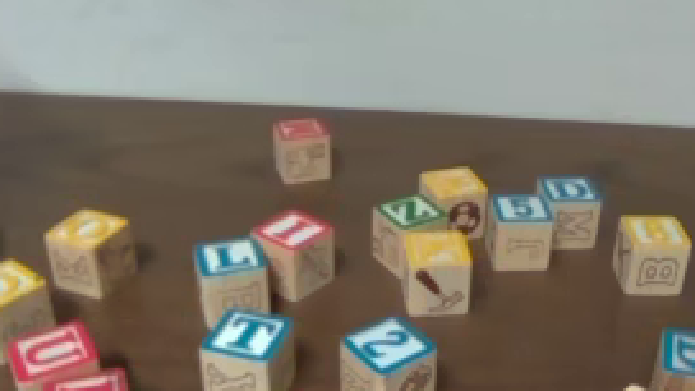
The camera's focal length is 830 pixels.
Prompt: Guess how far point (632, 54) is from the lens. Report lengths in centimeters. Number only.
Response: 58

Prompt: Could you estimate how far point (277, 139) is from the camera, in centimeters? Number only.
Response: 52

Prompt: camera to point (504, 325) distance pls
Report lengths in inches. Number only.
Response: 15

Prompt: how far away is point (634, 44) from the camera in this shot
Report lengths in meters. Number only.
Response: 0.58

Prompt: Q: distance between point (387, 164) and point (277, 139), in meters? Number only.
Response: 0.07

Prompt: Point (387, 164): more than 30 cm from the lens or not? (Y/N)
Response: Y

